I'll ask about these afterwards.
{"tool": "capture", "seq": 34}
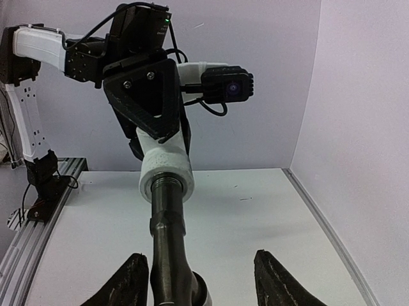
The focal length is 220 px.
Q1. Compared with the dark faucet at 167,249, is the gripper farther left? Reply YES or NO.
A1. NO

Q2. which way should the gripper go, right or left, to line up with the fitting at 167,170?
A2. left

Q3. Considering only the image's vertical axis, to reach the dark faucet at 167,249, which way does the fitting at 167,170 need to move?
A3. down

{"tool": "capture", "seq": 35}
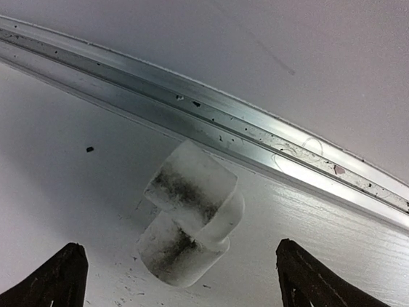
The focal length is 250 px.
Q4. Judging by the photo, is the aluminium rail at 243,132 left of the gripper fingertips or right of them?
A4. right

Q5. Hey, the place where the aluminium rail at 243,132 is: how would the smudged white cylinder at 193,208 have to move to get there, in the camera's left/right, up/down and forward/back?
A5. right by 1.1 inches; up by 1.2 inches; forward by 1.2 inches

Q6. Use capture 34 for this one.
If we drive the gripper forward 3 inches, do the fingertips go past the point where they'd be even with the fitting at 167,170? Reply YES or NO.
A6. YES

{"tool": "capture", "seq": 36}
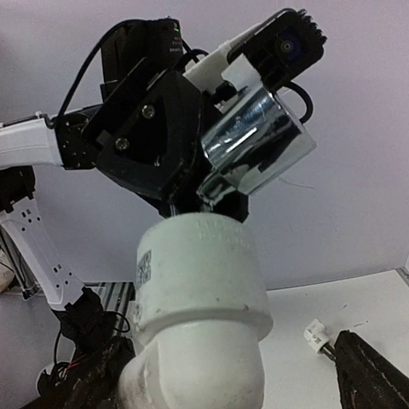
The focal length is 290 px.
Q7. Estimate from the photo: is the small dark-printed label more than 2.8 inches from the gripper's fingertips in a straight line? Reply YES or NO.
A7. NO

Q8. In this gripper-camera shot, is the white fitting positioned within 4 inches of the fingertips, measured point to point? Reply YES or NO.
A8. YES

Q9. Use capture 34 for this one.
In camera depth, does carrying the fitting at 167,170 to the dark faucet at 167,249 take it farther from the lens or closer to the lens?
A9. closer

